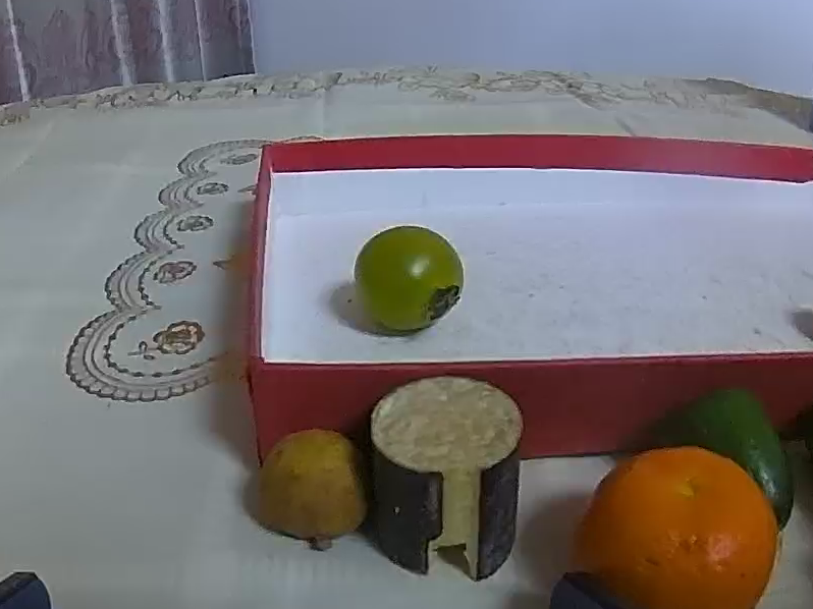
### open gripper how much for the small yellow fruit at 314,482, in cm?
2.6 centimeters

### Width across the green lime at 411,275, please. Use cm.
3.5 centimeters

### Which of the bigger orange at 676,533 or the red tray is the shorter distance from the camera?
The bigger orange

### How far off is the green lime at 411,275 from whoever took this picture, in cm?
23.9 centimeters

